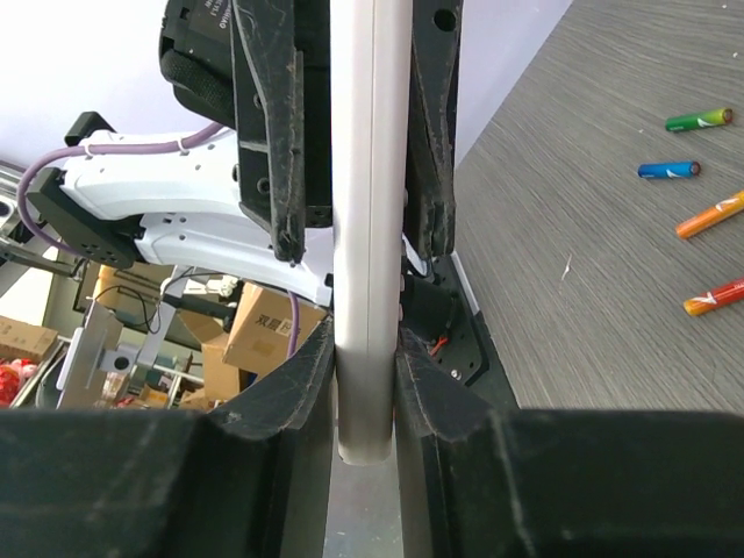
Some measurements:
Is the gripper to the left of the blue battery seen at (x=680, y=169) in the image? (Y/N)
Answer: Y
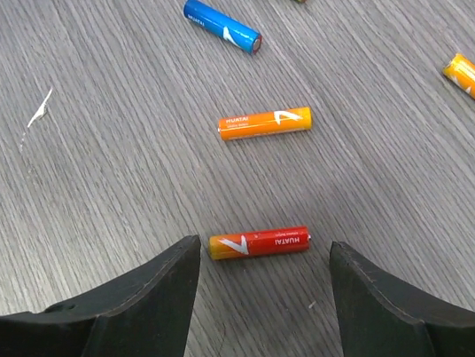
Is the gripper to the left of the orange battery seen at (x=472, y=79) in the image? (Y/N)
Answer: Y
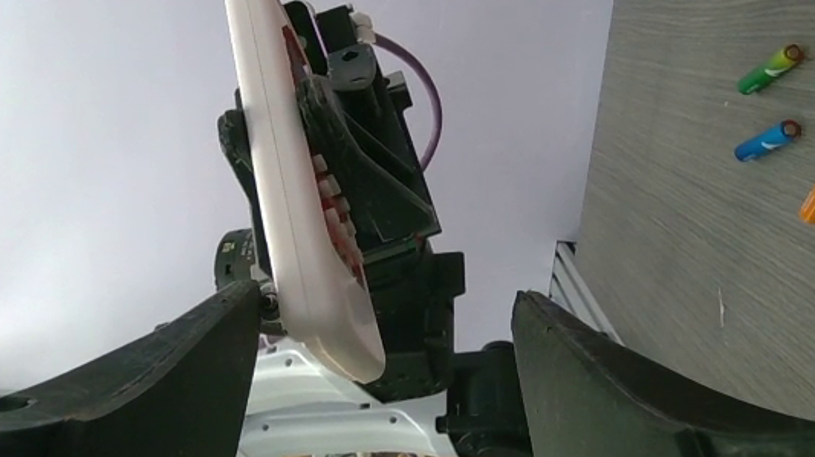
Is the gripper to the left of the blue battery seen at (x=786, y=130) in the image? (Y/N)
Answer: Y
